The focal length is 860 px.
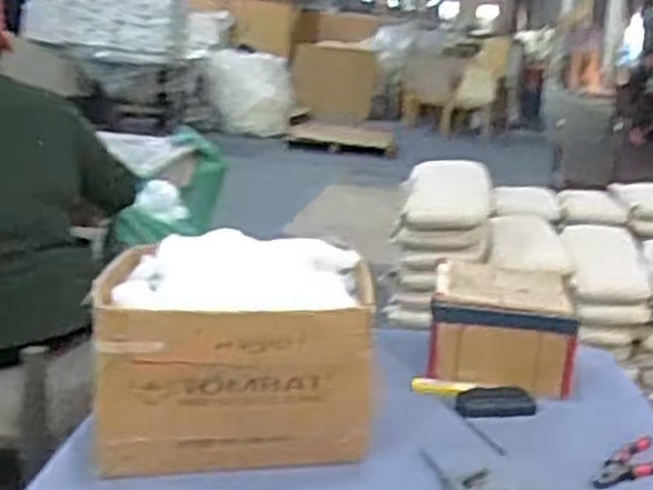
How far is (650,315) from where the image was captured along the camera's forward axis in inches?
81.40

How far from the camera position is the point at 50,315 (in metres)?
2.278

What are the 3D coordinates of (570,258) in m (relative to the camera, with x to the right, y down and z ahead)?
(0.660, 0.039, 2.259)

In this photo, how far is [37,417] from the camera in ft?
6.199

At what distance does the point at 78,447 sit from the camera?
113.4 cm

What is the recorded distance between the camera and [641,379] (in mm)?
2120

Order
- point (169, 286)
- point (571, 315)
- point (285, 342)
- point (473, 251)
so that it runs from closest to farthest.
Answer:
point (285, 342) < point (169, 286) < point (571, 315) < point (473, 251)

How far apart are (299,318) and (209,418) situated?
14.9cm

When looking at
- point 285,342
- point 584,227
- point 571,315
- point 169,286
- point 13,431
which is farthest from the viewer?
point 584,227

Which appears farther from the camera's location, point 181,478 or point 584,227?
point 584,227

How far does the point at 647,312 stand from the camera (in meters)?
2.064

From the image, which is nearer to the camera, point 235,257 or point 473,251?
point 235,257

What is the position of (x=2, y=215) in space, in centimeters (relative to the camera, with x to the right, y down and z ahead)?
(-72.2, -7.3, 211.0)

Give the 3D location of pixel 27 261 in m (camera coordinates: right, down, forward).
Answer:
(-0.685, 0.034, 2.167)

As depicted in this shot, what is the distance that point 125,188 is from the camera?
243.1 cm

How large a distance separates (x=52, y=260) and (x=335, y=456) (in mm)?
1380

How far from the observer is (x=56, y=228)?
221.9 cm

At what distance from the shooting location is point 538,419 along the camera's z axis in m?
1.165

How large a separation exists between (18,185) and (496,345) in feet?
4.388

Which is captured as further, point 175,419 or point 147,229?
point 147,229

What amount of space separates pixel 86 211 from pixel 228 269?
50.59 inches

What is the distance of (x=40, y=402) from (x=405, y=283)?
0.864m

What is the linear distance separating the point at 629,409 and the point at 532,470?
248 mm
